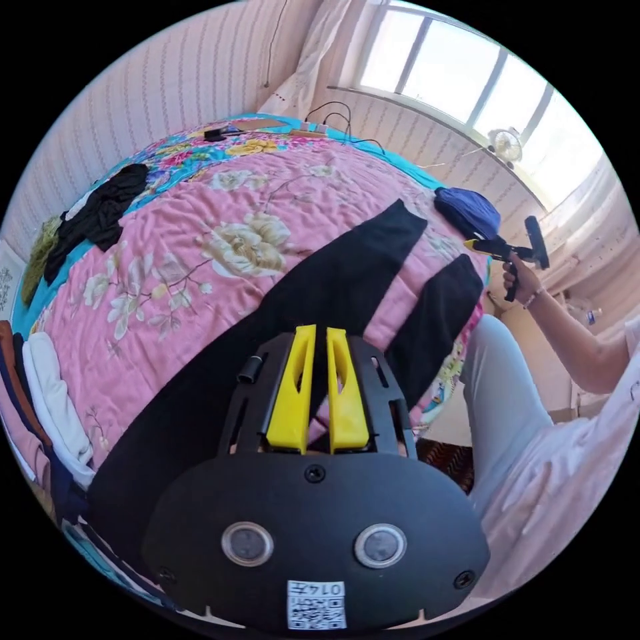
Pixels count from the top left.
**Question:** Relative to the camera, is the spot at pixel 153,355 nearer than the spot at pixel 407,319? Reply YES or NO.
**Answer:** YES

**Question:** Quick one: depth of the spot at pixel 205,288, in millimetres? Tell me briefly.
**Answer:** Looks like 270 mm.

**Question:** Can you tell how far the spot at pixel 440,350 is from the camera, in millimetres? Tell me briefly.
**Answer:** 279 mm or so.

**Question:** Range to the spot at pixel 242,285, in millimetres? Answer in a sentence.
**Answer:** Its depth is about 278 mm.

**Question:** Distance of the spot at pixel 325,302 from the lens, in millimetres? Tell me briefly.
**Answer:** About 275 mm from the camera.

